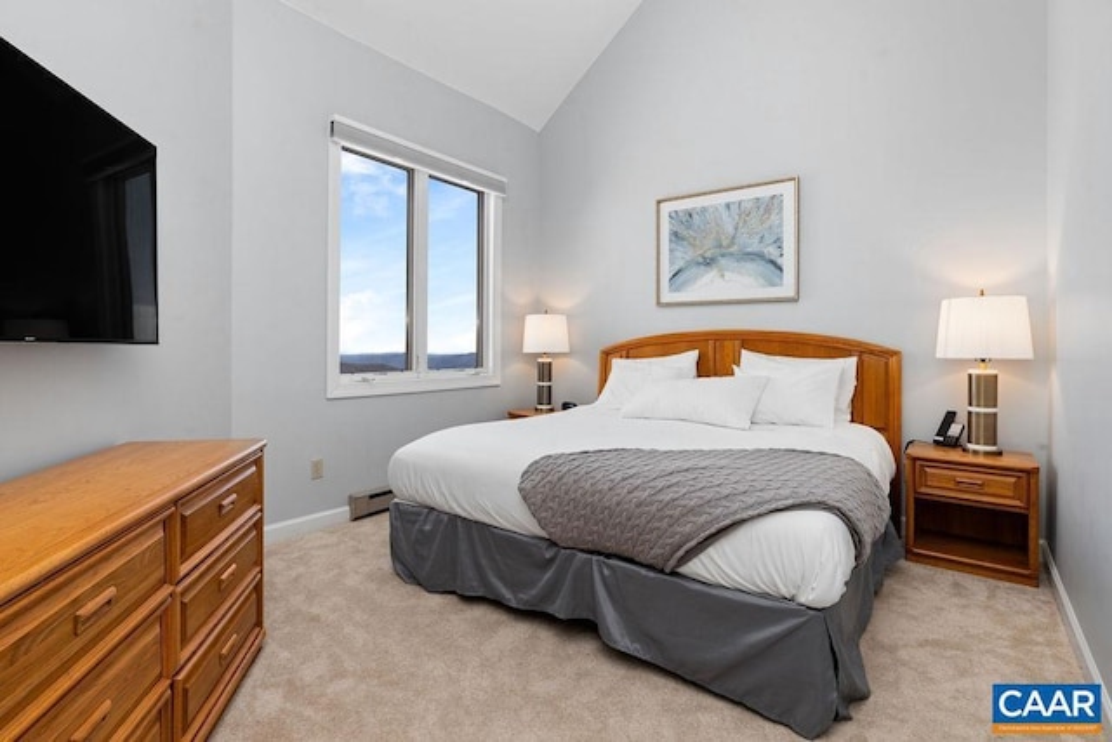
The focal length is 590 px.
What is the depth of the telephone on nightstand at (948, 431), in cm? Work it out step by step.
Endpoints: (954, 410), (945, 446)
Actual size ≈ 19.2 cm
Size in the image = √((954 - 945)² + (446 - 410)²) = 37 px
Distance = focal length × actual size / size in the image = 590 × 19.2 / 37 = 306.2 cm
